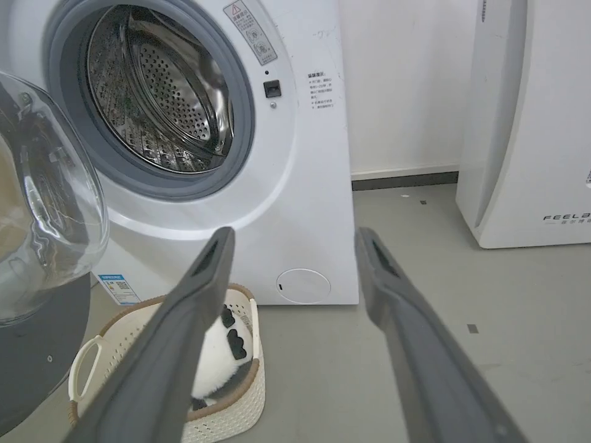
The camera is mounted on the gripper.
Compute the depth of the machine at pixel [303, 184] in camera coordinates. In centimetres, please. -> 49 cm
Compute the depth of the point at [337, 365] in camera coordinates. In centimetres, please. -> 58 cm
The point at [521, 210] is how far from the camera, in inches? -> 26 in
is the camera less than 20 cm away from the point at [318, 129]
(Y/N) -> N
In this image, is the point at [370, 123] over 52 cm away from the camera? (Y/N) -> Y
